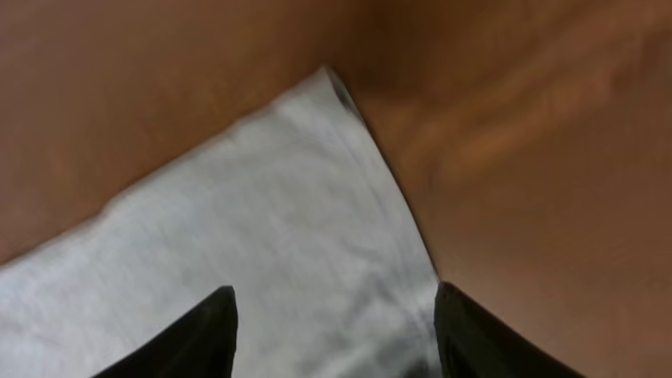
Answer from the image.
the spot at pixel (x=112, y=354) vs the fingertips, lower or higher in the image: Lower.
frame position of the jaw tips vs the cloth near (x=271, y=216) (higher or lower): Lower.
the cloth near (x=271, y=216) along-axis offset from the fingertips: 117 millimeters.
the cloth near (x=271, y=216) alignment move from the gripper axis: Left: 40 millimeters; down: 35 millimeters.
